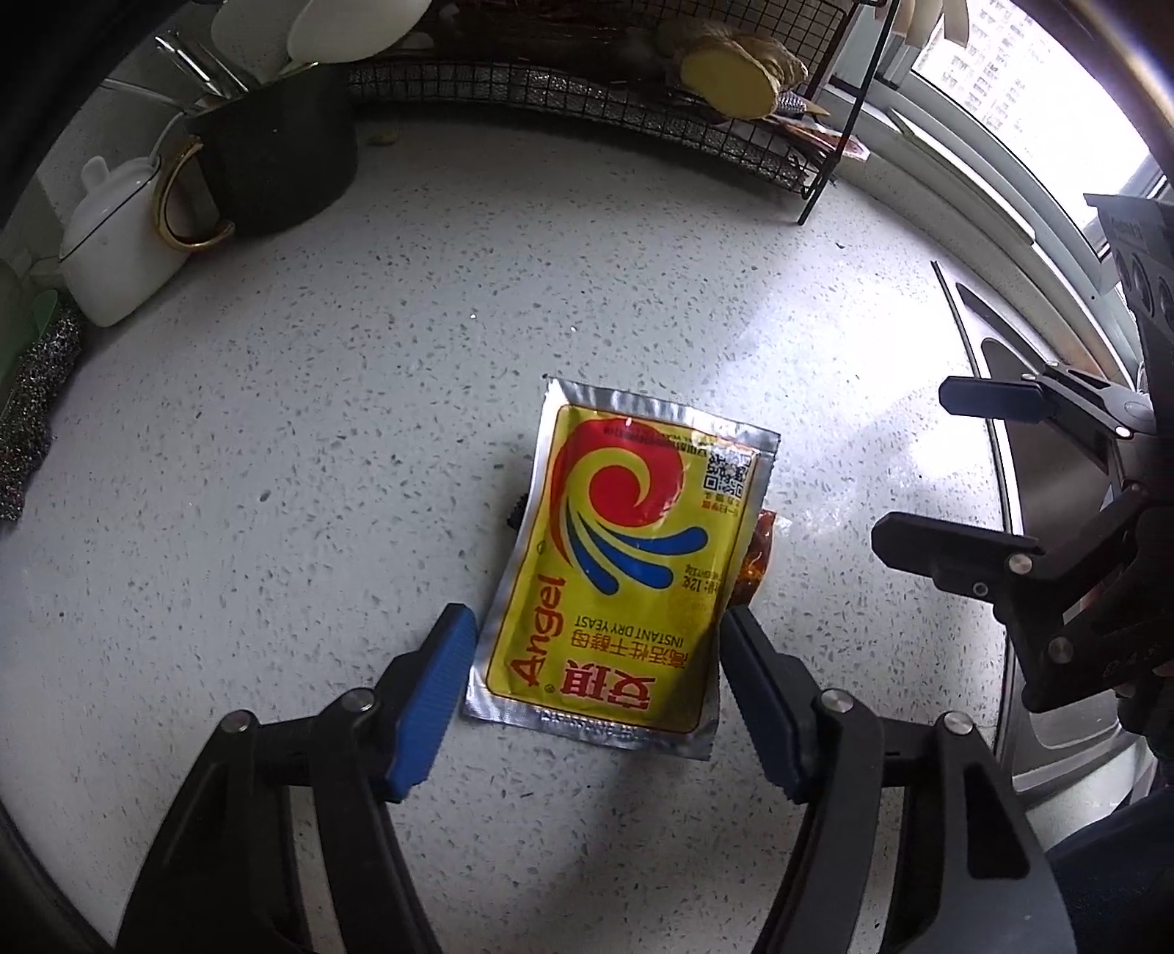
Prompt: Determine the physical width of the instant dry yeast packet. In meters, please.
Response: Roughly 0.060 m.

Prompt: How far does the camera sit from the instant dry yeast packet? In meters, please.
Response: Roughly 0.115 m.

